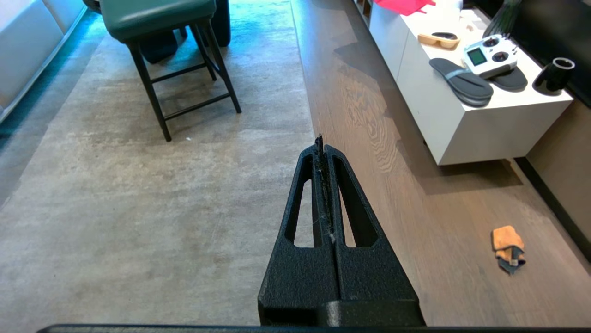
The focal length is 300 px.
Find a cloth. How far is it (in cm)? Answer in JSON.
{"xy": [508, 243], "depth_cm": 108.1}
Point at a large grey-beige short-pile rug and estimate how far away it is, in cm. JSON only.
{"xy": [140, 216], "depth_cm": 126.3}
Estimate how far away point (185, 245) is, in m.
1.173
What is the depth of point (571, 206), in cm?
108.4
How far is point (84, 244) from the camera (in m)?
1.198
